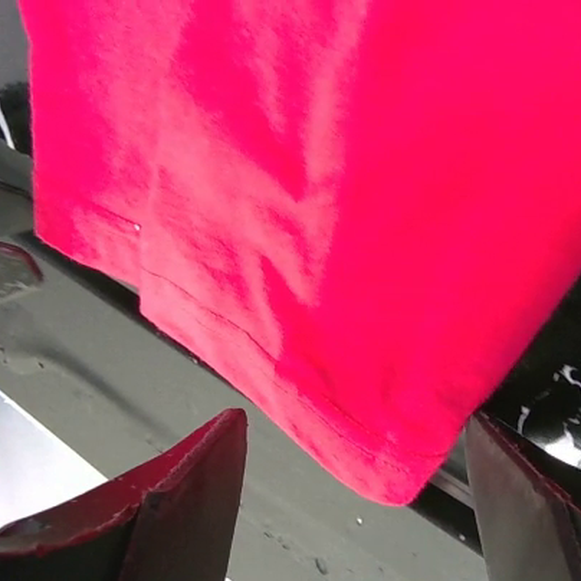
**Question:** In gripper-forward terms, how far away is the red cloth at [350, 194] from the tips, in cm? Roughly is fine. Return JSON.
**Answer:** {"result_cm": 3}

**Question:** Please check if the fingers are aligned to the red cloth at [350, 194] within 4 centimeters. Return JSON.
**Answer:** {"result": false}

